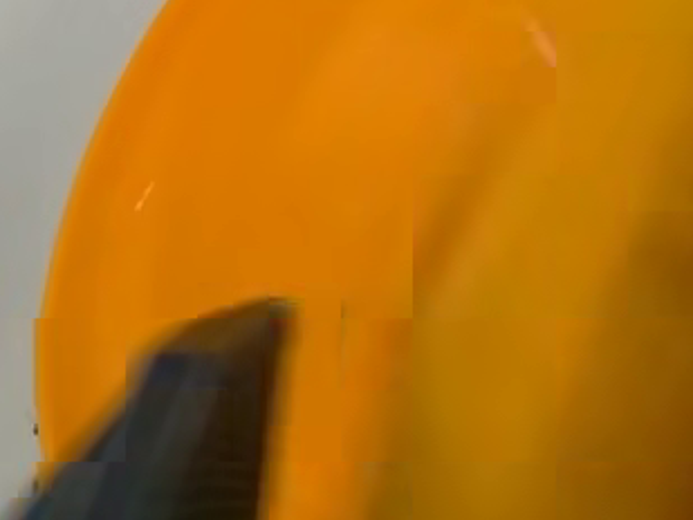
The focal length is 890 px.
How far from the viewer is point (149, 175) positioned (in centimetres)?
17.3

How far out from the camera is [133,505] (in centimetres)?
6.3

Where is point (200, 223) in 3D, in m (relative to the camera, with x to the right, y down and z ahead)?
(-0.026, -0.007, 0.165)

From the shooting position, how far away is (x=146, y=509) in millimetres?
63

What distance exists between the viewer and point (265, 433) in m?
0.085

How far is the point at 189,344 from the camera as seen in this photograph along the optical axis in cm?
8.1

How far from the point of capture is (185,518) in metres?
0.065

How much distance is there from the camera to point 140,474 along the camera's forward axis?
65 millimetres

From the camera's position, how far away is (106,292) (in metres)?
0.165

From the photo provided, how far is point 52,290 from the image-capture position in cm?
16.2
